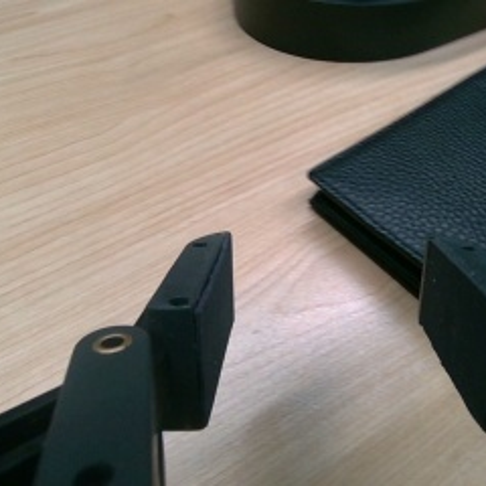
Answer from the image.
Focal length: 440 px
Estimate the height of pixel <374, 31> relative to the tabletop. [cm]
1.7 cm
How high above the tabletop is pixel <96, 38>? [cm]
0.0 cm
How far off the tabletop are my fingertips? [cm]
3.1 cm
